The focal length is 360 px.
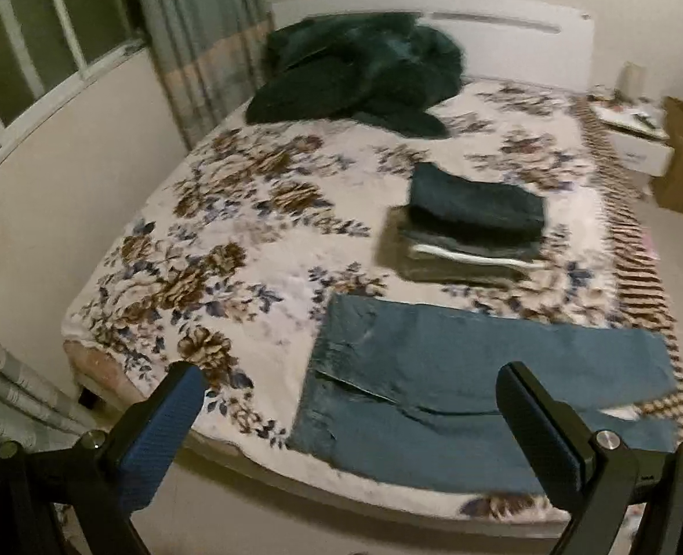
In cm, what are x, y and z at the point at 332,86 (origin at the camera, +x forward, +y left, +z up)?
(143.4, 4.5, 84.6)

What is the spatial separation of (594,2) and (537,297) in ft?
6.337

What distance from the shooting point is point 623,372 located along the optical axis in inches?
25.78

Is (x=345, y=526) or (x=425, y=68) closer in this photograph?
(x=345, y=526)

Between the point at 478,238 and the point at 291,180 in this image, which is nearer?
the point at 478,238

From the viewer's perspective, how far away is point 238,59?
1842 mm

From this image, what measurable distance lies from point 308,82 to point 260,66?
81.4 centimetres

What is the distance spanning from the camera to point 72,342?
0.950 meters

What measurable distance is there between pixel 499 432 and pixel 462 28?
2044 millimetres

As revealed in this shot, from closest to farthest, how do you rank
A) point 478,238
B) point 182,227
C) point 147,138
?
point 478,238 < point 182,227 < point 147,138

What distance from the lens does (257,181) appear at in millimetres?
1289

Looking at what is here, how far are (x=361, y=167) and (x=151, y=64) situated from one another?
1.227 m

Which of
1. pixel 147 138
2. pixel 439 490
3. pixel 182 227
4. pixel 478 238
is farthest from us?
pixel 147 138

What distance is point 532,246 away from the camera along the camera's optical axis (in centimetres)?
82.4

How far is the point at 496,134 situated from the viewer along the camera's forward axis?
133.4cm

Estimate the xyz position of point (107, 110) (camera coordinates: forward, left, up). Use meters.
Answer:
(1.254, 1.086, 0.747)

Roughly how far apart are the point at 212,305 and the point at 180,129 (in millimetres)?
1262

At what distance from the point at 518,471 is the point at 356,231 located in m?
0.785

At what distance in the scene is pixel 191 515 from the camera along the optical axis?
1029 millimetres

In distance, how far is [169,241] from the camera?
3.780 feet

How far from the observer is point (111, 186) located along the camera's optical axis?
4.563 feet

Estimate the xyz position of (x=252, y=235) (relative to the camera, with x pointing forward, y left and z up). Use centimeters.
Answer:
(111.2, 28.4, 13.1)
